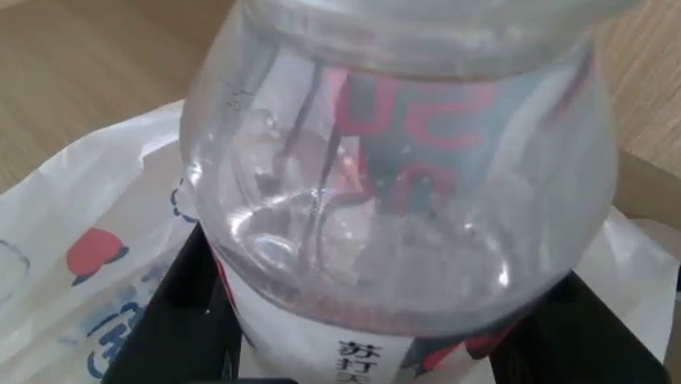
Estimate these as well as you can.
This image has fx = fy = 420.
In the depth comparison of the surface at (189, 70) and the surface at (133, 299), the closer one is the surface at (133, 299).
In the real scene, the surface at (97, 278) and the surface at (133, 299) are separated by 21 mm, point to point.
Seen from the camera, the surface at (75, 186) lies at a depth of 200 mm.
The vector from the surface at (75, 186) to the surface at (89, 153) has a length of 18 mm.
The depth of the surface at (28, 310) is 187 mm.
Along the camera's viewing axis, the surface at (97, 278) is 200 mm out.
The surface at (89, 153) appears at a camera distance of 206 mm.
